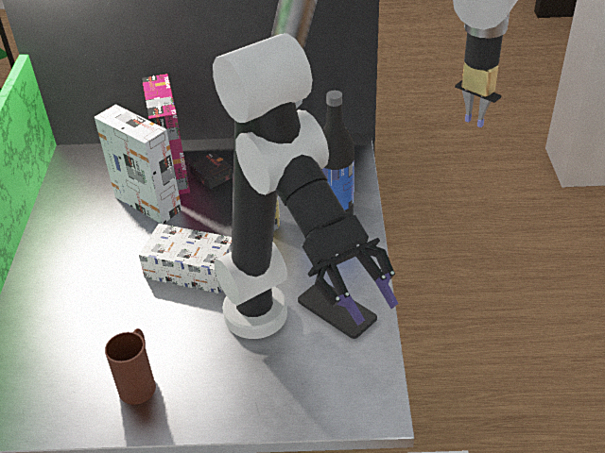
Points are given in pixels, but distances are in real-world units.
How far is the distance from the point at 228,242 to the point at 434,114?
7.223 feet

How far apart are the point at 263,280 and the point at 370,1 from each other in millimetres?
691

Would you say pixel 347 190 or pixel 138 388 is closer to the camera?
pixel 138 388

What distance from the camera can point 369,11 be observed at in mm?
1671

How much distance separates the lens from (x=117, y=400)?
52.10 inches

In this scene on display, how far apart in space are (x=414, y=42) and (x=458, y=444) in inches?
93.64

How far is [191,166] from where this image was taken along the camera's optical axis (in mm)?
1767

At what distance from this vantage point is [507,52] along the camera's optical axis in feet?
12.803

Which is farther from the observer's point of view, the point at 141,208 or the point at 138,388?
the point at 141,208

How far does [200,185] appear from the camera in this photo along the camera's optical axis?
1755mm

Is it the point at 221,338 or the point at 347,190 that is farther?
the point at 347,190

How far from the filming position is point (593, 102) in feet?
9.271

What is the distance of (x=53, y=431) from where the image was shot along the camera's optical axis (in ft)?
4.205

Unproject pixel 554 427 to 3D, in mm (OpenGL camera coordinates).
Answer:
(744, -593, -2279)

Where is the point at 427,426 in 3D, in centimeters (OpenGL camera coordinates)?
(37.3, -59.5, -229.8)

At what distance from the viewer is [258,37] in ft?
5.602

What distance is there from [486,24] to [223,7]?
622 millimetres
